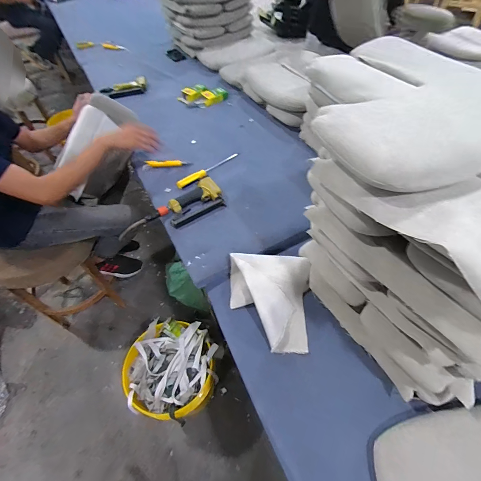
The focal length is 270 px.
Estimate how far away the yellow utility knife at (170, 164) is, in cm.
103.0
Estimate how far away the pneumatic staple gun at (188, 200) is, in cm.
89.0
